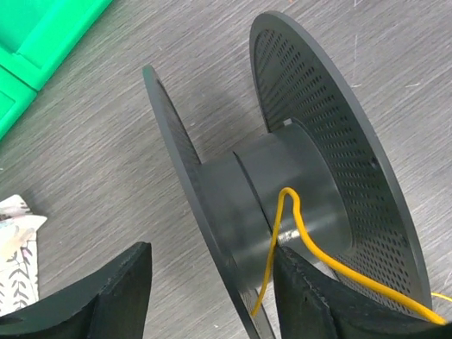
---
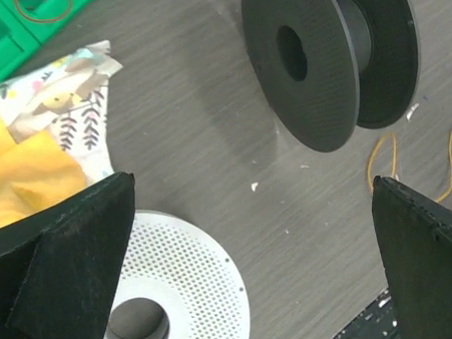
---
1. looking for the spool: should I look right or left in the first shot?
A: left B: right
B: right
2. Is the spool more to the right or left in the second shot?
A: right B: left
A: right
